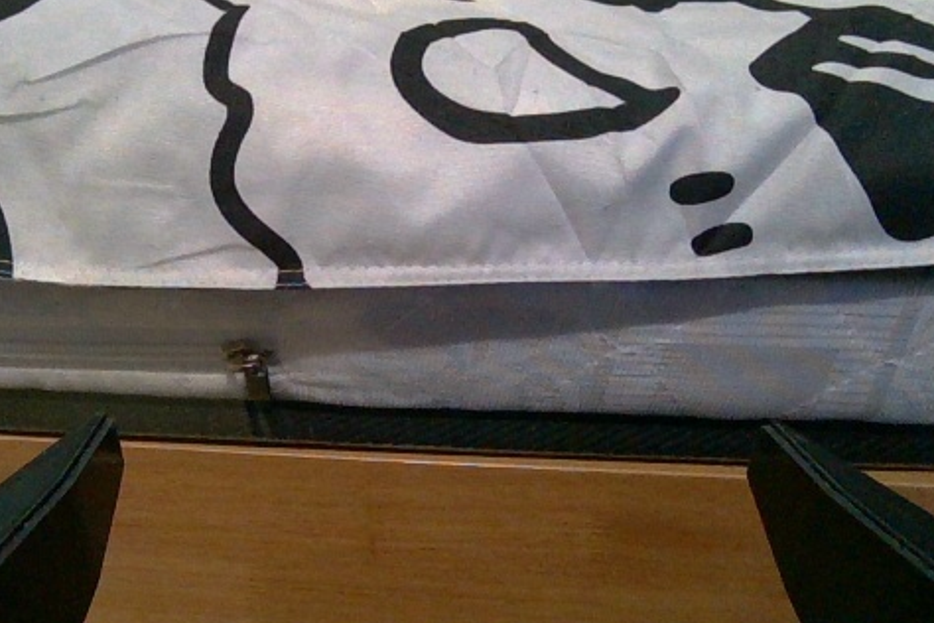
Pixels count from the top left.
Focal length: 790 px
**Question:** Checking alignment with the white mattress at 621,344: does the arm go left or right? Return JSON.
**Answer:** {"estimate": "right"}

**Question:** How far is the wooden board at 422,570 from my fingertips in centimeters? Return JSON.
**Answer:** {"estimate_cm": 17.6}

**Question:** How far must the end effector move forward until its tips are level with the white mattress at 621,344 in centimeters? Return JSON.
**Answer:** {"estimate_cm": 10.5}

